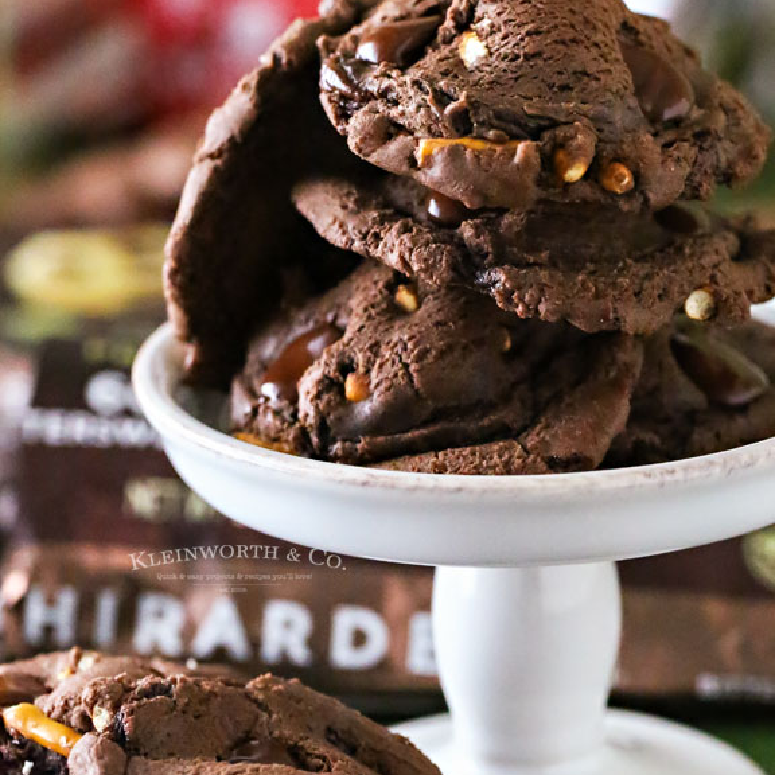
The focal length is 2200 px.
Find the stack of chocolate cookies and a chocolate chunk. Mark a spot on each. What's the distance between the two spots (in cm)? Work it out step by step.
Stack of chocolate cookies: pixel (483, 238), depth: about 33.6 cm
Chocolate chunk: pixel (719, 367), depth: about 36.3 cm
Gap across the image: about 4.5 cm
Depth gap = 36.3 - 33.6 = 2.7 cm
Distance = sqrt(gap across the image^2 + depth gap^2) = sqrt(4.5^2 + 2.7^2) = 5.2 cm
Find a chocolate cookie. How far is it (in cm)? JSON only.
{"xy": [560, 254], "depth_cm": 34.2}
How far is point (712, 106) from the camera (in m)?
0.358
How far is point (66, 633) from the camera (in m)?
0.454
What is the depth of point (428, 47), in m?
0.353
